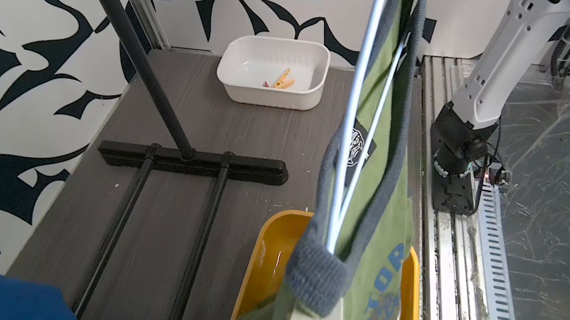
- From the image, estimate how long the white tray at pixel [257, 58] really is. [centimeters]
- around 24.8 centimeters
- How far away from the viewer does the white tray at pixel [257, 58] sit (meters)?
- Roughly 0.820 meters from the viewpoint.
